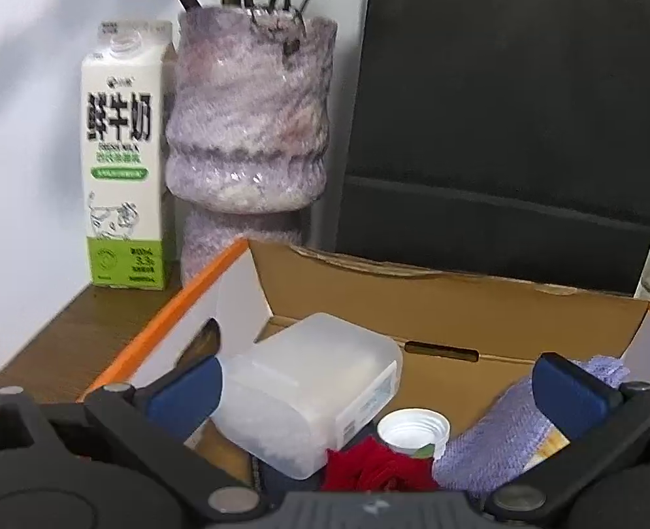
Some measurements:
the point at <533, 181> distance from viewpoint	13.3 inches
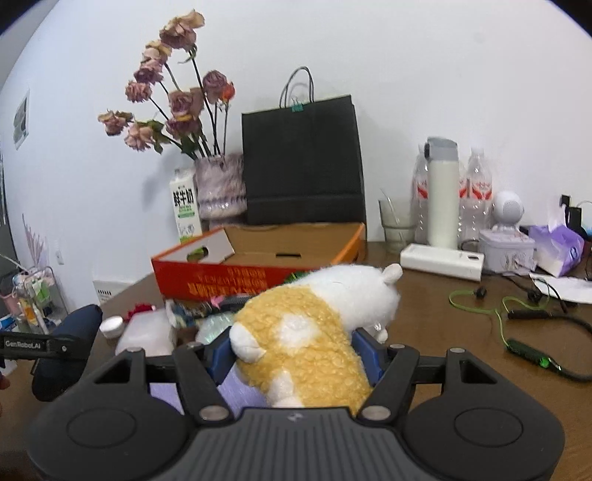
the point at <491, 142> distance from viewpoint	20.0 inches
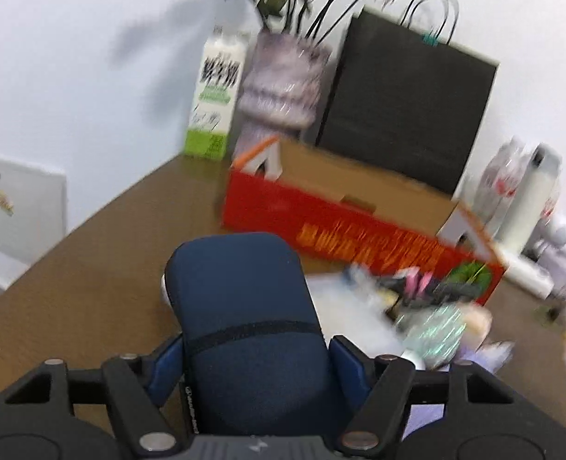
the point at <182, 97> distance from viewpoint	25.8 inches
